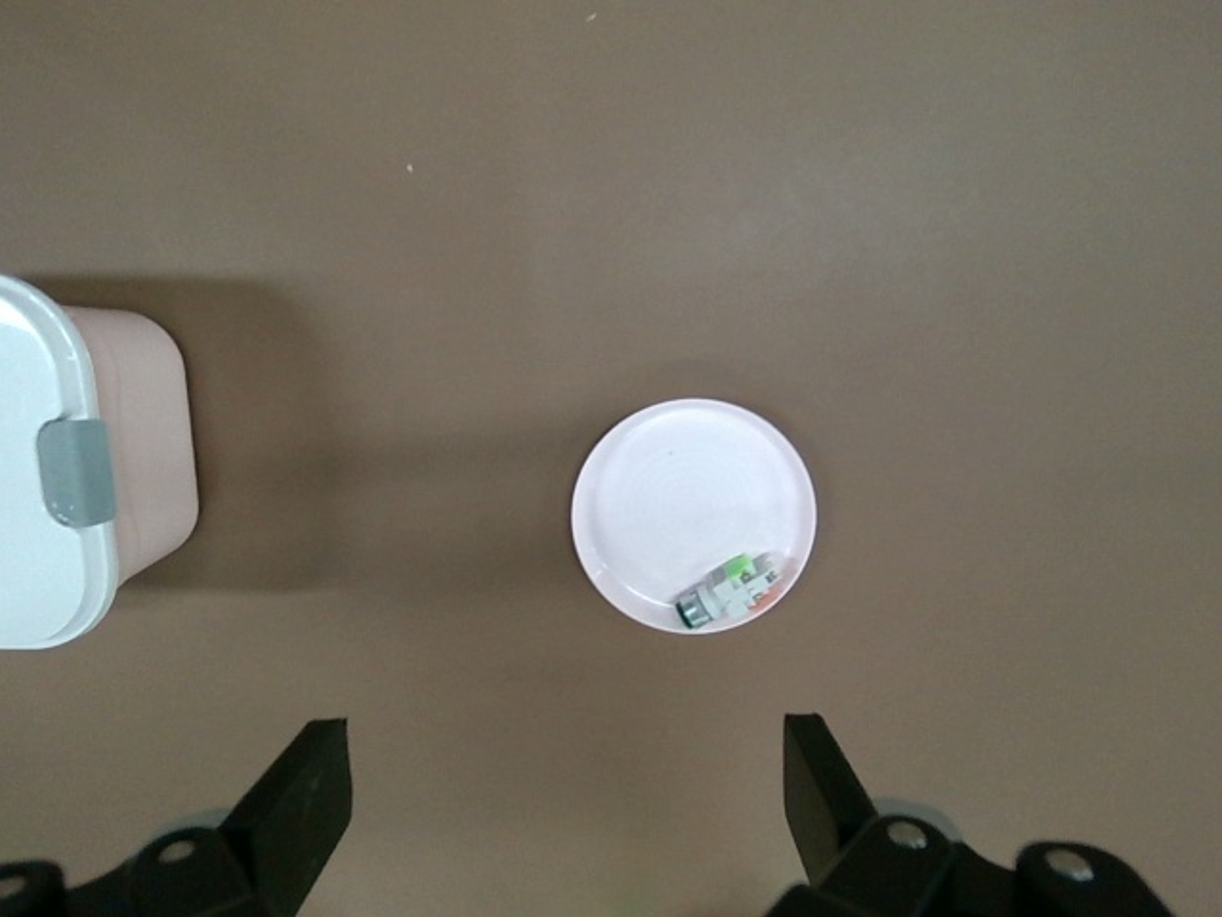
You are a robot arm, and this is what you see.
[request] Whats the length of the grey clip at pixel (73,474)
Give it in centimetres.
[reply] 6.8
[request] What's the depth of the plate at pixel (667,480) in this frame in centimetres?
[reply] 57.6
[request] Give me the range from the camera to the grey clip at pixel (73,474). Give it in centimetres.
[reply] 44.6
